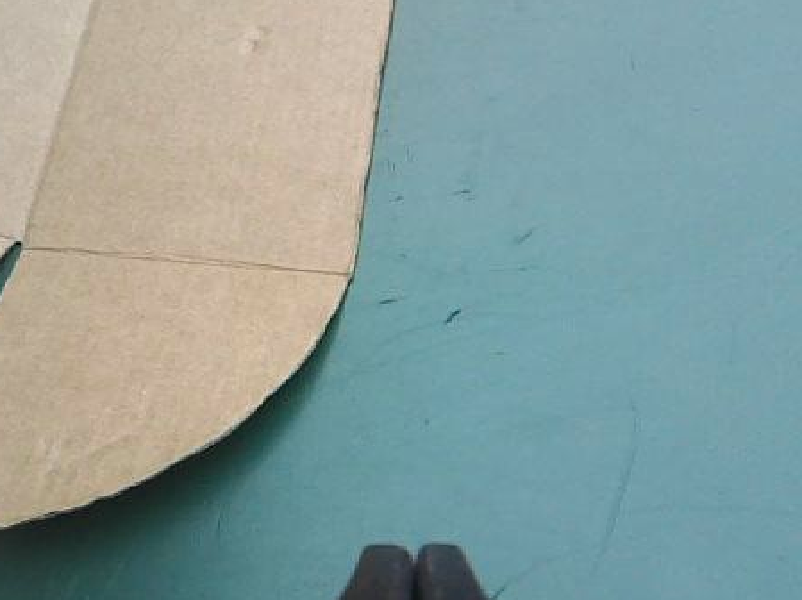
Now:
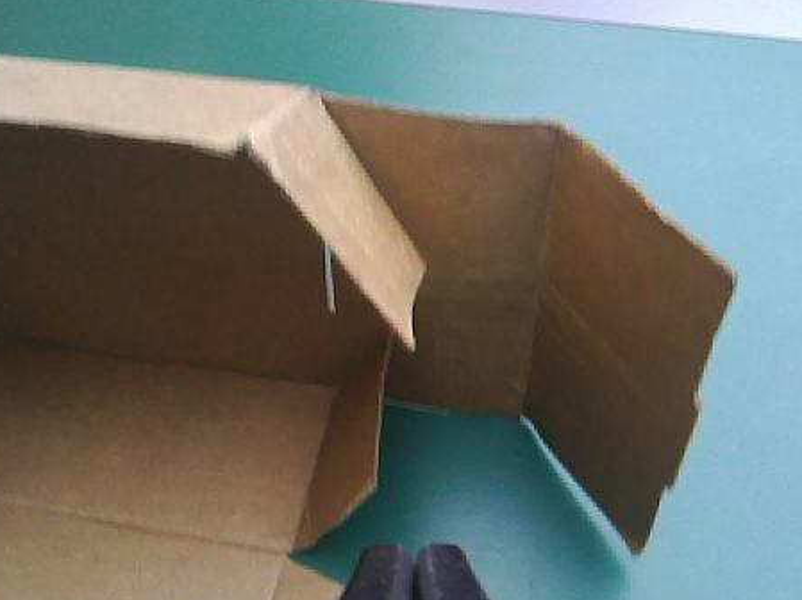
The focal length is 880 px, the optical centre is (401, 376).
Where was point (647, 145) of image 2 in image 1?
out of view
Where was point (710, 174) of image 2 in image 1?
out of view
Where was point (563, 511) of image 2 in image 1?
out of view
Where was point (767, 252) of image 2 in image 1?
out of view
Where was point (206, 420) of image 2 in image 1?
out of view
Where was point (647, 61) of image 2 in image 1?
out of view
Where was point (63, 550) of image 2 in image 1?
out of view
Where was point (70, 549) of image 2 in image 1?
out of view
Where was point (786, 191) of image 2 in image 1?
out of view
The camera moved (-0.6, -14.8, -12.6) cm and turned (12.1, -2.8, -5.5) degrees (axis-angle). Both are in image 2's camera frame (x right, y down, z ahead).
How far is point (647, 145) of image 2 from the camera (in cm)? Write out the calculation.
Same point in image 1: out of view, so can't triangulate
Depth by eye ≈ 60.1 cm
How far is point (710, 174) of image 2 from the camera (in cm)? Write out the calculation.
Same point in image 1: out of view, so can't triangulate
Depth by eye ≈ 58.1 cm
